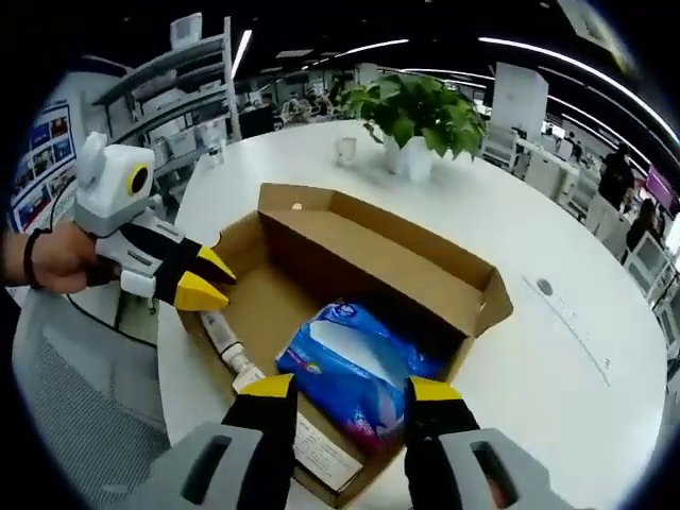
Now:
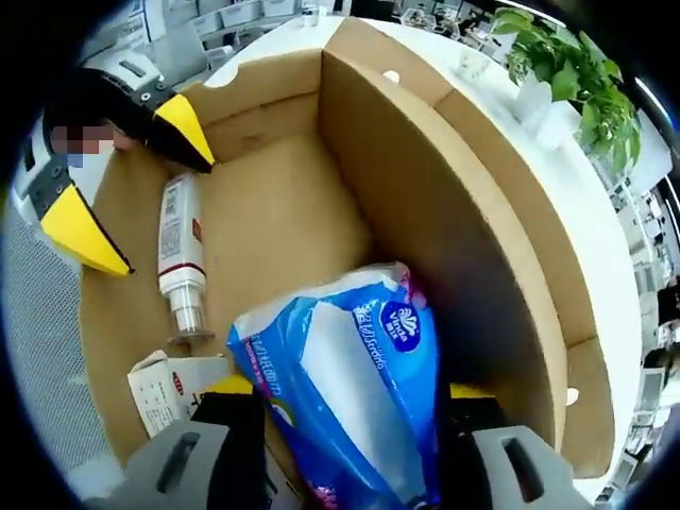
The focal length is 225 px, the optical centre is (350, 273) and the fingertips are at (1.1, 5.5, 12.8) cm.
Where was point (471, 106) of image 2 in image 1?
[349, 198]
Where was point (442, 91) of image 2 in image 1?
[329, 196]
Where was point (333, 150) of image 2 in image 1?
[285, 265]
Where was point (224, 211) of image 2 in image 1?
[238, 315]
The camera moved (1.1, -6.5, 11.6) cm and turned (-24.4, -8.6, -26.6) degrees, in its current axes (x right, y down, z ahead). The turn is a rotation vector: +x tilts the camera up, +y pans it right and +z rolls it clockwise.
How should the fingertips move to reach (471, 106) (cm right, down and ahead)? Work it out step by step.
Same point in image 1: (349, 198)
Lens distortion: too large to triangulate
Estimated depth ≈ 16.0 cm
Right of the camera ≈ 12.6 cm
Down from the camera ≈ -17.3 cm
From the fingertips = (right, down, depth) − fingertips = (12.6, -17.3, 16.0) − (1.1, 5.5, 12.8) = (11.5, -22.8, 3.2) cm
Between the fingers? no
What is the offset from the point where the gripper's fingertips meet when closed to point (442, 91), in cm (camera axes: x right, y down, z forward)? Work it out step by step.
Same point in image 1: (329, 196)
Lens distortion: too large to triangulate
Estimated depth ≈ 16.8 cm
Right of the camera ≈ 9.9 cm
Down from the camera ≈ -19.6 cm
From the fingertips = (right, down, depth) − fingertips = (9.9, -19.6, 16.8) − (1.1, 5.5, 12.8) = (8.8, -25.1, 4.0) cm
Between the fingers? no
